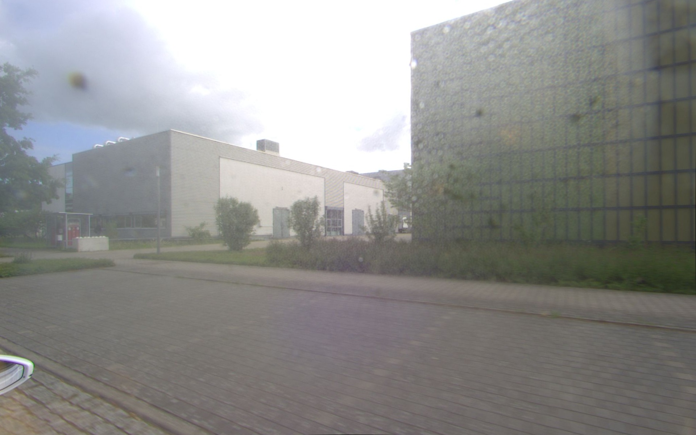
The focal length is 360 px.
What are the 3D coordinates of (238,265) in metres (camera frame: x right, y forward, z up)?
(-3.94, 12.71, -1.41)

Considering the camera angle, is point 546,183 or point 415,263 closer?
point 415,263

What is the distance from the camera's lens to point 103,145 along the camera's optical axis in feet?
110

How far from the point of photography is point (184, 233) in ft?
93.8

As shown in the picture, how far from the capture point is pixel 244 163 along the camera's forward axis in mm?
34052

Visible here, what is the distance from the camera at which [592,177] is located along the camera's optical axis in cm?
1342

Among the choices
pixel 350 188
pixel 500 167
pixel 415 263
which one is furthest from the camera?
pixel 350 188

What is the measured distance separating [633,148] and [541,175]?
3.02 metres

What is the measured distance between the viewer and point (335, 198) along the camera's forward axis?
4724cm

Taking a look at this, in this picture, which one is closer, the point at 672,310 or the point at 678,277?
the point at 672,310

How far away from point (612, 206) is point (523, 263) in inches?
293

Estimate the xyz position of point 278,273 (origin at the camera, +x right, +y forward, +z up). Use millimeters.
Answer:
(-2030, 10296, -1386)

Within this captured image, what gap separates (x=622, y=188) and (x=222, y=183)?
93.6 feet

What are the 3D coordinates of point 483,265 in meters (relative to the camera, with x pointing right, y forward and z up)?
(3.40, 8.94, -1.00)

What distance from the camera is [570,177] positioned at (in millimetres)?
13822

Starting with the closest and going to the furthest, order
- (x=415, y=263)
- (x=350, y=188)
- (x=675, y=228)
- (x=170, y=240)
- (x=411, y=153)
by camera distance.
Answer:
(x=415, y=263), (x=675, y=228), (x=411, y=153), (x=170, y=240), (x=350, y=188)

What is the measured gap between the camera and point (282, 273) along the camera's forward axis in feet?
34.2

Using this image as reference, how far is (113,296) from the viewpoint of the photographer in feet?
24.5

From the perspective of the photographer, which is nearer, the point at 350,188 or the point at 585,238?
the point at 585,238

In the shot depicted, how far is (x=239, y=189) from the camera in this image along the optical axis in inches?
1320

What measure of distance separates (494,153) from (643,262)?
8.78m

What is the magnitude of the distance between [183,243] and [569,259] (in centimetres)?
2525

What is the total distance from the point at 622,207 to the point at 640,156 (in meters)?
1.79
